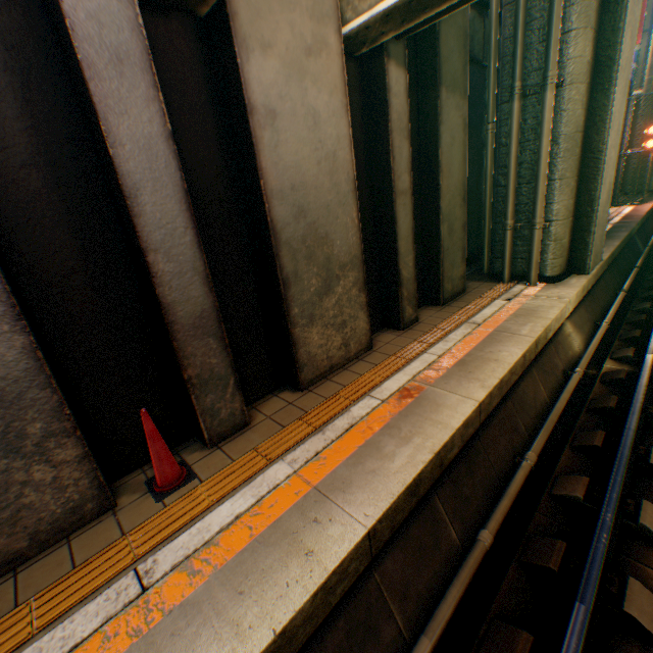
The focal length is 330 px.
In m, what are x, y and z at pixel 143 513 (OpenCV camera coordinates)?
(-1.63, 1.66, 2.90)

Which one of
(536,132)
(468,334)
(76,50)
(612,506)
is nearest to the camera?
(76,50)

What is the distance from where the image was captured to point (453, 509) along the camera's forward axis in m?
3.37

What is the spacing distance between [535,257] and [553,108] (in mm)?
2778

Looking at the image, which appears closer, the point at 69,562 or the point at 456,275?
the point at 69,562

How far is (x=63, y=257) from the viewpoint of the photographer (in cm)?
275

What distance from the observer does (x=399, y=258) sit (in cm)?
544

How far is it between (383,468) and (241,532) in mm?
1312

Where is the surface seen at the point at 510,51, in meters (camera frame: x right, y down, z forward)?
(3.59, -5.36, 6.36)

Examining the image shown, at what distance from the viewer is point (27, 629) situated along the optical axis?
7.06ft

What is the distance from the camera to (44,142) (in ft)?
8.37

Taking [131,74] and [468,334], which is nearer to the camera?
[131,74]

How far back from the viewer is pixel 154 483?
10.5ft

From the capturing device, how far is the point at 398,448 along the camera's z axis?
3.22m

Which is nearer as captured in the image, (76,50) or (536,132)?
(76,50)

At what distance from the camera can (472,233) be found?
30.0ft

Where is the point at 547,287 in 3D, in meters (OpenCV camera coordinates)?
(4.73, -0.84, 6.99)

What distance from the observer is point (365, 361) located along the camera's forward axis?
4.97m

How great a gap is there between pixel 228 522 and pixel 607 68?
9.43m

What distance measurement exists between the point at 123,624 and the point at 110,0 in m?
4.35

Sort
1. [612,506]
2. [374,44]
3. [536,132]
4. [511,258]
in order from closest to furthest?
[612,506]
[374,44]
[536,132]
[511,258]

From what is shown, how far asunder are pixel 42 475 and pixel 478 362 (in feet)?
15.8

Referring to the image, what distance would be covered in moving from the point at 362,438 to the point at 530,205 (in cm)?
654
